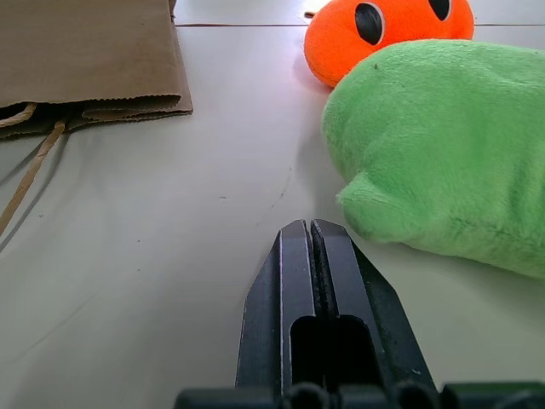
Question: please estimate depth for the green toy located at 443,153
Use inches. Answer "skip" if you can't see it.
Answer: Around 3.6 in.

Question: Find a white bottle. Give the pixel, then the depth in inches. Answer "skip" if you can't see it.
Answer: skip

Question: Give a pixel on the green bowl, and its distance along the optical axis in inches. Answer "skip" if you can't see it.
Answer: skip

